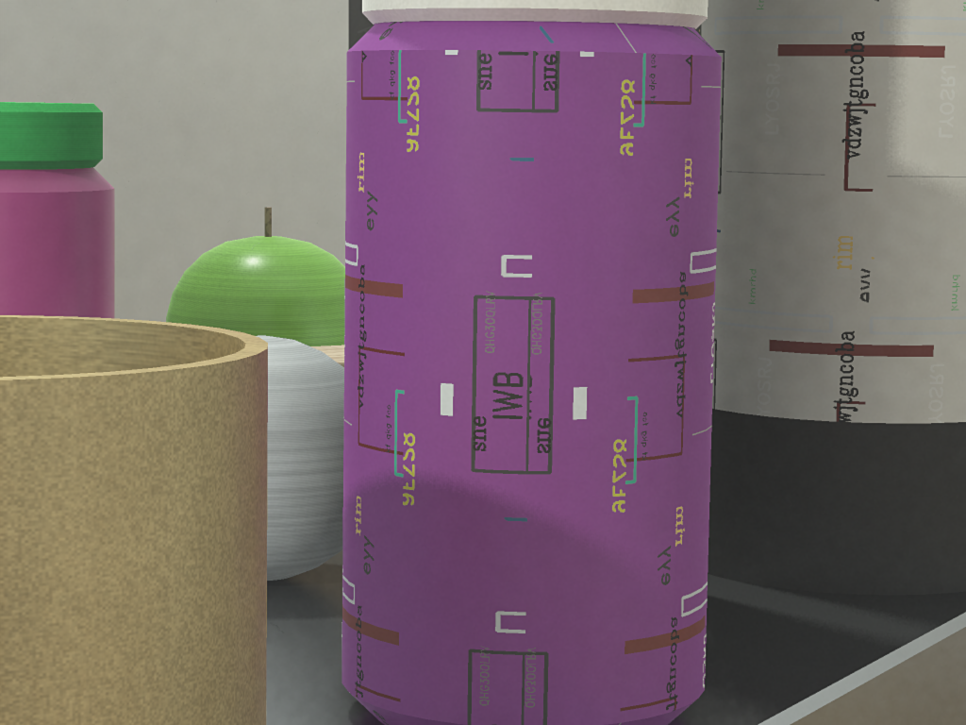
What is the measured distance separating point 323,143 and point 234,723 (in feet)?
11.839

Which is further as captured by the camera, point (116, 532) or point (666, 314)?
point (666, 314)

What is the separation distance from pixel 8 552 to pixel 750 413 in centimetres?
29.1

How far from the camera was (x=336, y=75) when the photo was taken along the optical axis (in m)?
3.851

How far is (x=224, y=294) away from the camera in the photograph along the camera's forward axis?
0.756 m

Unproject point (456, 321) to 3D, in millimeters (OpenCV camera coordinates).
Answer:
(-4, -7, 380)

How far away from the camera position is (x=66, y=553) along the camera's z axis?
267 millimetres

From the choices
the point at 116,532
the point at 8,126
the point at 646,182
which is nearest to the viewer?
the point at 116,532

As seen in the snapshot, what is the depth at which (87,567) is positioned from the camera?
26.9 centimetres

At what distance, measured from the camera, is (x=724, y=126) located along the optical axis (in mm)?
531

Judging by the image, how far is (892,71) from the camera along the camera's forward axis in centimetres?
51.0

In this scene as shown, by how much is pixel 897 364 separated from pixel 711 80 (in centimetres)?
14.5

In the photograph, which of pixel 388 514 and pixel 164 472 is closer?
pixel 164 472

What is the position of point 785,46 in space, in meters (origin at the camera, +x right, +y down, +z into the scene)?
(0.069, -0.072, 0.516)

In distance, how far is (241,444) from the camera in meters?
0.288

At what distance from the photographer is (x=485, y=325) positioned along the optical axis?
37.8cm

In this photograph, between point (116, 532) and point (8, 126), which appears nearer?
point (116, 532)

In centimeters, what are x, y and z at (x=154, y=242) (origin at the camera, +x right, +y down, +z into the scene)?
(-56.7, -20.8, 391.5)

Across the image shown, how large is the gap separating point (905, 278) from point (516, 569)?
0.555 ft

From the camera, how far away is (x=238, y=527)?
0.288 metres

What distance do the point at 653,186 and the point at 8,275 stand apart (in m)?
0.187

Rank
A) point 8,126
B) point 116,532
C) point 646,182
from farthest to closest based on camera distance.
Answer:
point 8,126 > point 646,182 > point 116,532

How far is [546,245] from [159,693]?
126 mm
